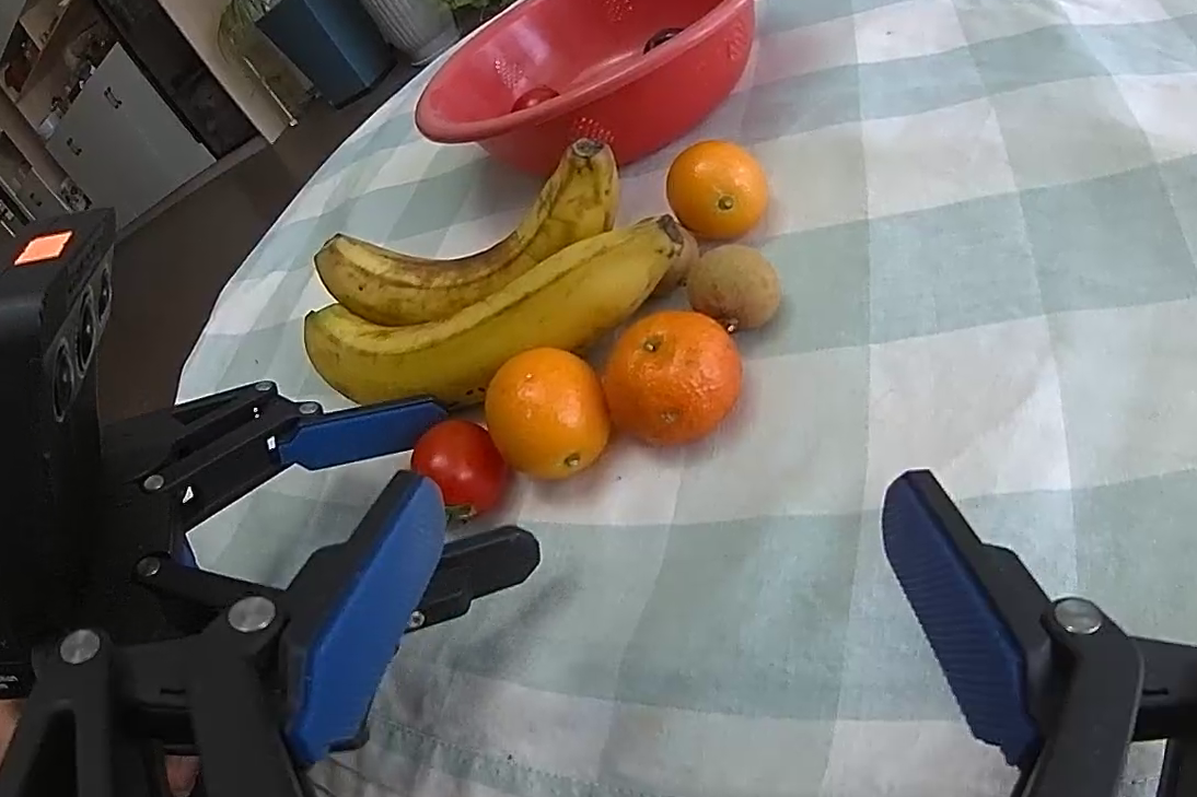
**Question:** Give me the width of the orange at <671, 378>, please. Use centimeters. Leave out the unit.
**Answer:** 3.8

